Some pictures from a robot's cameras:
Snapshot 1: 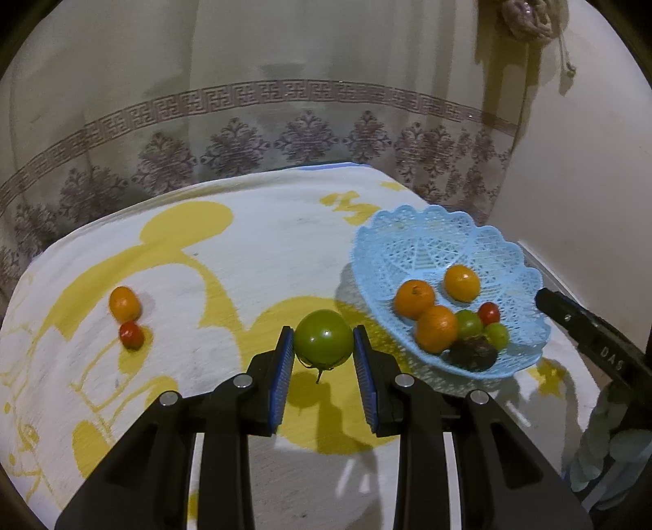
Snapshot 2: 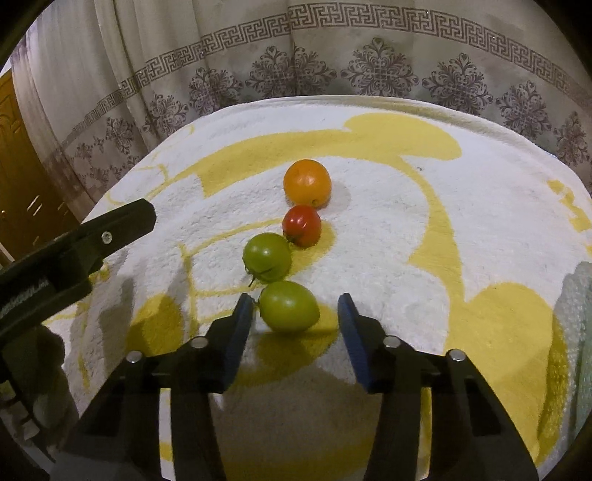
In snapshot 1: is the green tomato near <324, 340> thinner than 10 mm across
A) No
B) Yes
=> A)
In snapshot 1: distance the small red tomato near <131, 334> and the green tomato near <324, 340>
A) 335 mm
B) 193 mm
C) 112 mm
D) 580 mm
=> B)
